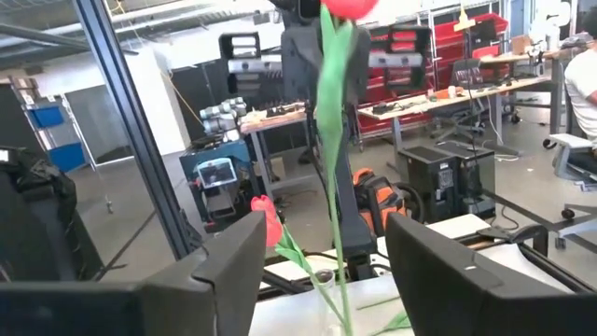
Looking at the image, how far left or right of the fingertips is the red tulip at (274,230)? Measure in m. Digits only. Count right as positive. -0.048
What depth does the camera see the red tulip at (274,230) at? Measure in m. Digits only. 0.445
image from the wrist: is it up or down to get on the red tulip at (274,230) down
